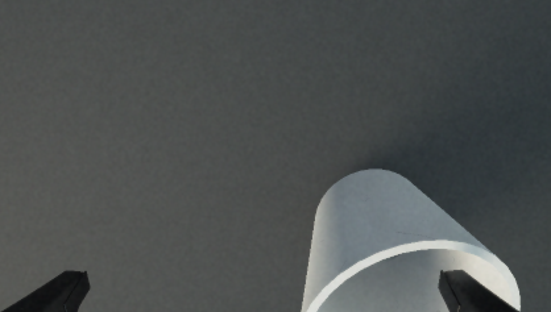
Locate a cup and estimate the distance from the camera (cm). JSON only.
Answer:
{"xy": [389, 302], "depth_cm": 21.8}

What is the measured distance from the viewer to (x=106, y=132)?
224 mm

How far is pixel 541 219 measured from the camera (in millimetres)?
240

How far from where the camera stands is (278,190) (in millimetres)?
233

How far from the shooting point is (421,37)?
20.7 centimetres

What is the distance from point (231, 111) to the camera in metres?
0.219

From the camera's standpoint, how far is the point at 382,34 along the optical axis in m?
0.207

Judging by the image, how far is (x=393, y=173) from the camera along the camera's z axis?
0.226 metres

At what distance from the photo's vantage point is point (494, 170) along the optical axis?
229mm
